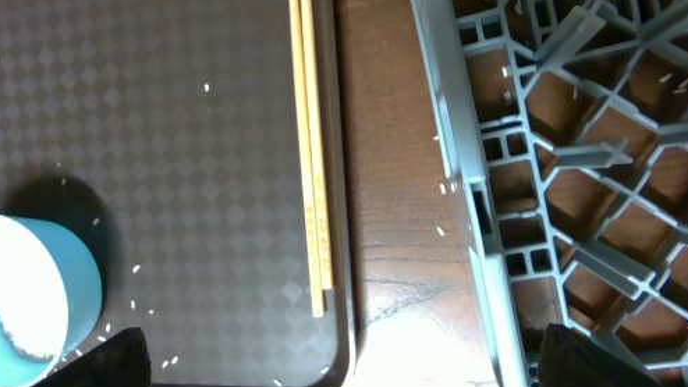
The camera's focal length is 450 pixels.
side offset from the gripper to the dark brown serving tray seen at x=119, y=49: 0.16 m left
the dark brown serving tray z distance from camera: 0.31 m
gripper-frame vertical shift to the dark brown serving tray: 0.04 m up
